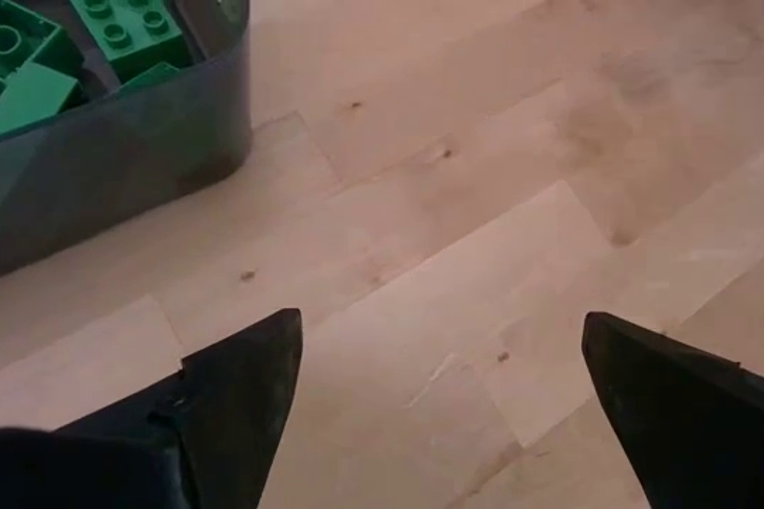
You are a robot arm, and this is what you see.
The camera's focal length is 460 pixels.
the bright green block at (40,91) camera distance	169 mm
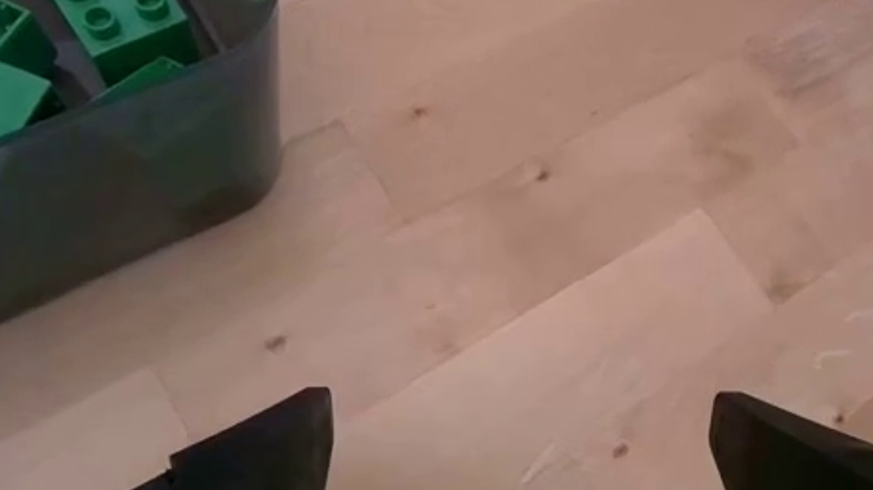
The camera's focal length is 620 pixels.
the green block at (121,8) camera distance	191 mm
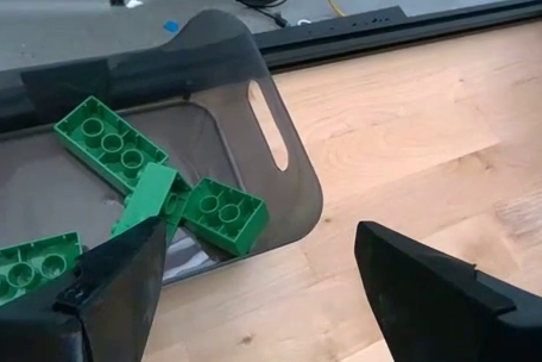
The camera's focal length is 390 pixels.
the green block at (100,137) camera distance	238 mm
